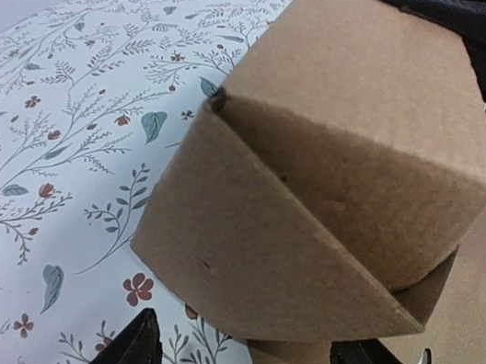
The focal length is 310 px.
Operator: Q: lateral offset of the box at (322, 188) from the end effector's fingertips.
Robot: right 14 mm
Operator: What's the camera depth reading for the box at (322, 188)?
Robot: 56 mm
